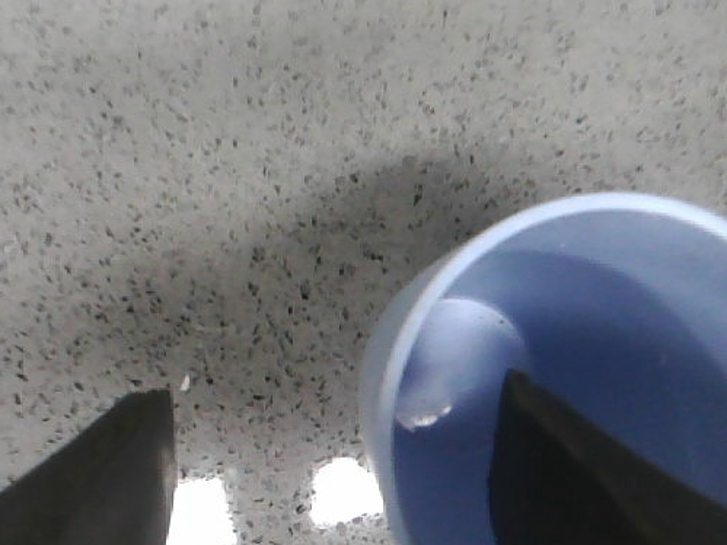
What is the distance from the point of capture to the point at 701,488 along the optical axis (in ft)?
0.480

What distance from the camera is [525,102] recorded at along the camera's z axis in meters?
0.227

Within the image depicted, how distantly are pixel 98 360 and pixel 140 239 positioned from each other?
37 mm

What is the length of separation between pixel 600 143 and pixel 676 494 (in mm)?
164

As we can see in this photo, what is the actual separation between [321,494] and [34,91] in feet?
0.482

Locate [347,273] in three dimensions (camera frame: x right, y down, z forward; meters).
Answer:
(-0.005, 0.000, 0.217)

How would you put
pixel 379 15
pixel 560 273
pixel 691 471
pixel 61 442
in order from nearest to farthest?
pixel 691 471 < pixel 560 273 < pixel 61 442 < pixel 379 15

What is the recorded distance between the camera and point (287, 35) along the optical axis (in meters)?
0.220

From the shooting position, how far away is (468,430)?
0.714 feet

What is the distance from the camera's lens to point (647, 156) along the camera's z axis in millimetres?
230

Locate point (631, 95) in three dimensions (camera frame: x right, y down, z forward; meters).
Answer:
(0.085, -0.056, 0.231)

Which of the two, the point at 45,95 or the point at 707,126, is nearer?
the point at 45,95

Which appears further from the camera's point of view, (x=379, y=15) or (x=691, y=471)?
(x=379, y=15)

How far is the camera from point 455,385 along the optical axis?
0.218 meters

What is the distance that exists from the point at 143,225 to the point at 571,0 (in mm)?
152

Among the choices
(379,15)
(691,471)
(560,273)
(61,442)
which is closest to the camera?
(691,471)

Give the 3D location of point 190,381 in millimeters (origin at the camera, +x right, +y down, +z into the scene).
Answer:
(-51, 32, 209)

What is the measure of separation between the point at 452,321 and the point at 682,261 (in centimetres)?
9.3

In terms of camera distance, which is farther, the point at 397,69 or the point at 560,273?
the point at 397,69

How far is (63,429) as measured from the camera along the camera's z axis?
0.669 feet

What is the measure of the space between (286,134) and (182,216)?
0.040m

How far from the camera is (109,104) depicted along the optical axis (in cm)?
21.2

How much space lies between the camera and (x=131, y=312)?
20.8 cm
